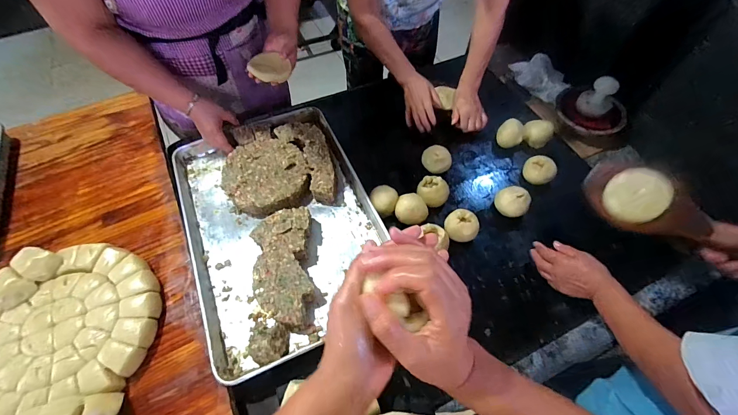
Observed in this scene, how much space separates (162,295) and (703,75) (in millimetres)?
1250

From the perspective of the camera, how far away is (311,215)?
793 millimetres

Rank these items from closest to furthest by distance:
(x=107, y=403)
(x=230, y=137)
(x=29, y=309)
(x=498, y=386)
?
(x=498, y=386) < (x=107, y=403) < (x=29, y=309) < (x=230, y=137)

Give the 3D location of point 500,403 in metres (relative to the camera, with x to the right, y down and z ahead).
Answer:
(0.118, 0.176, 0.294)

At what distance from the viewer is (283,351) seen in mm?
614

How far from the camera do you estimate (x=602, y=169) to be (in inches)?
27.30

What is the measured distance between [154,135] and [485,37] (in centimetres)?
92.1

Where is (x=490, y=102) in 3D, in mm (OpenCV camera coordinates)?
(371, -319, 998)

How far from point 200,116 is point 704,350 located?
955 millimetres

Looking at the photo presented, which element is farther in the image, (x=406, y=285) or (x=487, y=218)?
(x=487, y=218)

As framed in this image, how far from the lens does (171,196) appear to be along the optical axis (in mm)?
793

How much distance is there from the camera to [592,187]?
0.68 m

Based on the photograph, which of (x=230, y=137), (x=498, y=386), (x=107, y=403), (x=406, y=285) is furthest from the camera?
(x=230, y=137)

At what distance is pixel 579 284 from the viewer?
0.62 meters

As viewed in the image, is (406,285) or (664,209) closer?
(406,285)

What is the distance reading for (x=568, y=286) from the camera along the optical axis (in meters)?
0.64

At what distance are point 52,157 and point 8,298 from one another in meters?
0.41

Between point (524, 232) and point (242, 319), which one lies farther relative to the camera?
point (524, 232)

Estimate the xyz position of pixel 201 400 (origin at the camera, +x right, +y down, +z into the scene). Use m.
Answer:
(-0.293, 0.338, 0.574)

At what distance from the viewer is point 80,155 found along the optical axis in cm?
84.5

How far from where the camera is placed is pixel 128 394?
58.2cm

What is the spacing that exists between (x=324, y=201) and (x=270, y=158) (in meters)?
0.18

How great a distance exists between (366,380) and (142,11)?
2.617ft
